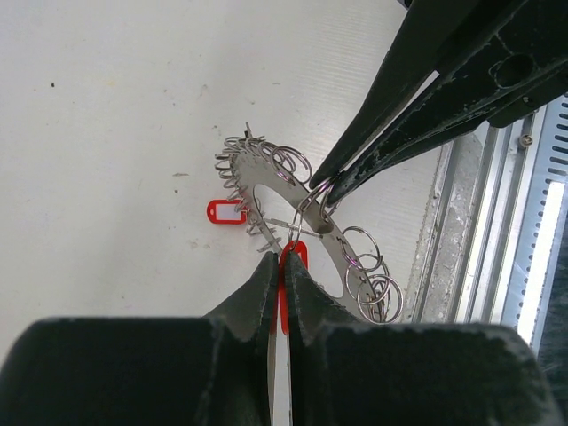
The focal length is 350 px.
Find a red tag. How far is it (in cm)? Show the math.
Location: (222, 213)
Endpoints: (226, 201), (226, 224)
Size in pixels = 224 - 201 = 23 px
Real size ≈ 2.2 cm
Distance = focal length * real size / size in pixels = 350 * 2.2 / 23 = 33.5 cm
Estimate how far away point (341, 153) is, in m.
0.13
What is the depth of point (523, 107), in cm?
13.6
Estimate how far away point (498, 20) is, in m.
0.09
